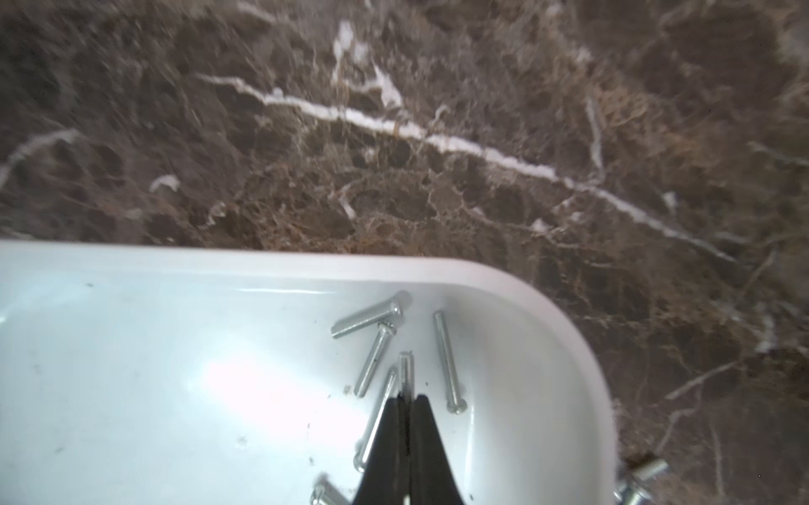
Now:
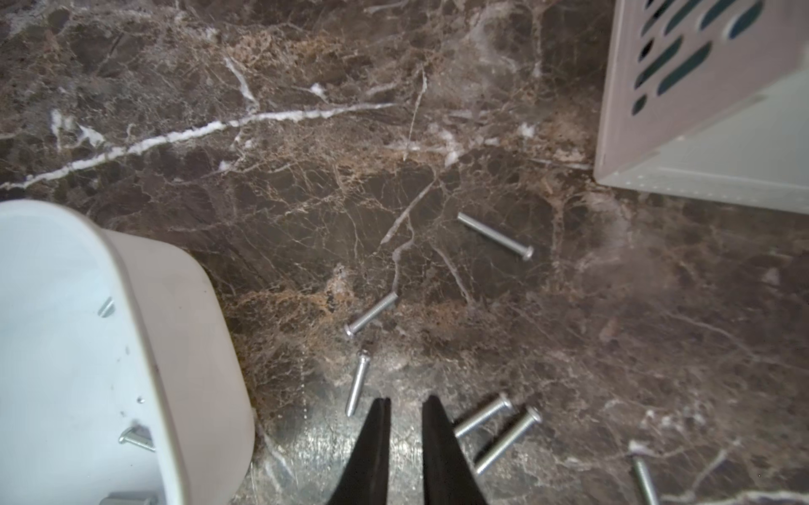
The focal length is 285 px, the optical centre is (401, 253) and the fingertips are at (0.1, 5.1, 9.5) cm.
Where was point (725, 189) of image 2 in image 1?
out of view
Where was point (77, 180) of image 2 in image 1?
[345, 137]
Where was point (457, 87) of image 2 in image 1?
[797, 279]
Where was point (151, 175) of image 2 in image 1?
[446, 186]
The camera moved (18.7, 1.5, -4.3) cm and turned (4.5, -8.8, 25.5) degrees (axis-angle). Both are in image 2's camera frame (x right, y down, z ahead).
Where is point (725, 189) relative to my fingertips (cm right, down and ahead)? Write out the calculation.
In image 1: out of view, so can't triangulate
Depth by eye: about 13.3 cm
Right of the camera: about 15.2 cm
Down from the camera: about -2.8 cm
From the fingertips = (right, down, depth) - fingertips = (15.2, -2.8, 13.3) - (0.1, 5.1, 9.5) = (15.1, -7.9, 3.8) cm
Between the fingers? no
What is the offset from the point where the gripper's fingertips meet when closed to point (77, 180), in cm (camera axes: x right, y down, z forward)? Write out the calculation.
In image 1: (345, 137)
Lens distortion: small
Without the rotation = (345, 137) rotated by (-4.5, 8.8, -25.5) degrees = (352, 189)
Parallax in x = 352 - 77 = 275 px
Pixels from centre = 352 - 401 = -49 px
Depth = (focal length * move right - pixels from centre * move ahead) / parallax = (285 * 18.7 - (-49) * (-4.3)) / 275 = (5329.5 - 210.7) / 275 = 5118.8 / 275 = 18.6 cm
Right of the camera: about -21.2 cm
Down from the camera: about -4.5 cm
From the fingertips = (right, down, depth) - fingertips = (-21.2, -4.5, 18.6) - (0.1, 5.1, 9.5) = (-21.3, -9.6, 9.1) cm
Between the fingers? no
